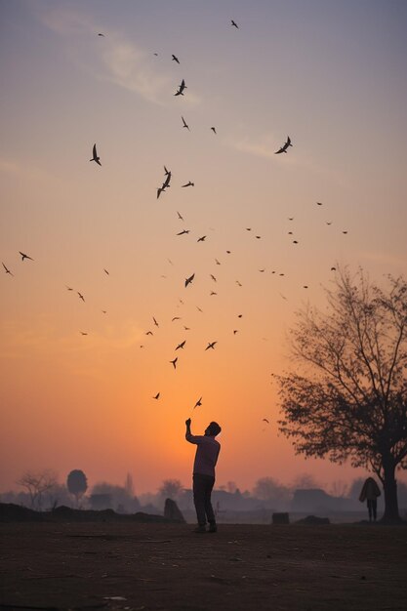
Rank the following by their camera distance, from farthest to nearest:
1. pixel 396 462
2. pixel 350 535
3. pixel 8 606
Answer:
pixel 396 462 → pixel 350 535 → pixel 8 606

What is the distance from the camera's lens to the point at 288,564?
9906 millimetres

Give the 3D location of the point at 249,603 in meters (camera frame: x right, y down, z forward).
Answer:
(0.41, 2.64, 6.50)

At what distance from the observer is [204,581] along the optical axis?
7.71 m

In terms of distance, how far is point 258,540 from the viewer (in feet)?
45.8

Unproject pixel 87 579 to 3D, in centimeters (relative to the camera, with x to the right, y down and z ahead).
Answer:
(-122, 288, 770)

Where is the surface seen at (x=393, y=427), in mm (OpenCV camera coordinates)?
(9818, 6268, 37812)

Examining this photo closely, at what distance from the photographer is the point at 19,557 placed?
9750mm

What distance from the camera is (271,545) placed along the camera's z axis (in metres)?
13.1

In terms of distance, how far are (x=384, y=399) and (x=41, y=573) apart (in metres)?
32.3

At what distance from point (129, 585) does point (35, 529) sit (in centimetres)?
986

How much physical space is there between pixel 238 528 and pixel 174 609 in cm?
1198

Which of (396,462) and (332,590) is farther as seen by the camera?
(396,462)

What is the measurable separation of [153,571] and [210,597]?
190cm

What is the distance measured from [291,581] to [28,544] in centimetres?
555

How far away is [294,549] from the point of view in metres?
12.8

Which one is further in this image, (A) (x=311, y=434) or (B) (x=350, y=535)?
(A) (x=311, y=434)

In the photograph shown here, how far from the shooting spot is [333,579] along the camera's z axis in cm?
845

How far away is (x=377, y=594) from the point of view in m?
7.29

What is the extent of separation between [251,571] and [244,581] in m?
0.94

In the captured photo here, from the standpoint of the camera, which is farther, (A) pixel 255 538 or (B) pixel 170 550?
(A) pixel 255 538

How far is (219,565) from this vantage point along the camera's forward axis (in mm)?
9203

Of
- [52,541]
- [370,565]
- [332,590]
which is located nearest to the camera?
[332,590]
